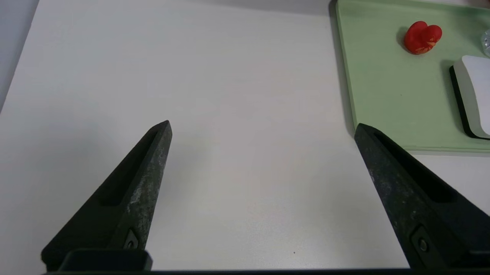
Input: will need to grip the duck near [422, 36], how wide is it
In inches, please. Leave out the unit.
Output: 1.8
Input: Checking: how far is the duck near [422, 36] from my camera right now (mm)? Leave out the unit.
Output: 364
